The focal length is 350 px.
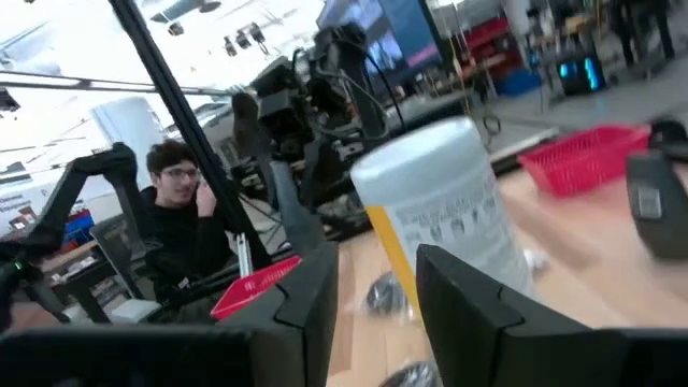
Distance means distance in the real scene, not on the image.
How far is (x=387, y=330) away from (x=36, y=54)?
12.488 ft

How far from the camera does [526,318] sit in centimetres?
6.1

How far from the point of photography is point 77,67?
304.6 centimetres

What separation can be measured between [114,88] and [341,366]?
12.576 ft

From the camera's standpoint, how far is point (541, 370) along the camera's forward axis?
4.9 cm

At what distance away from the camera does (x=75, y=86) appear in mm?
3099

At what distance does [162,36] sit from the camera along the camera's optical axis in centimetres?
364.6

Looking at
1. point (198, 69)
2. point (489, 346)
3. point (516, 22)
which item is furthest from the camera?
point (516, 22)

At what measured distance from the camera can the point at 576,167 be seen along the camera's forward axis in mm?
519

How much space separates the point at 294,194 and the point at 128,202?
661 millimetres

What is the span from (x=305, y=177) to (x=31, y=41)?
145.62 inches

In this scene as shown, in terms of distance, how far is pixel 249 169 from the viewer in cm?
45.6

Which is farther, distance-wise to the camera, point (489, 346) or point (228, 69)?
point (228, 69)

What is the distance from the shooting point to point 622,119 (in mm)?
3069

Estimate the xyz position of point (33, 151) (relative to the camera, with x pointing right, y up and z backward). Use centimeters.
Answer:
(-300.3, 41.9, -334.6)

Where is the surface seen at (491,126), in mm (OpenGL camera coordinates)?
(1943, 901, -4615)

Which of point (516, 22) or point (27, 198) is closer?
point (27, 198)
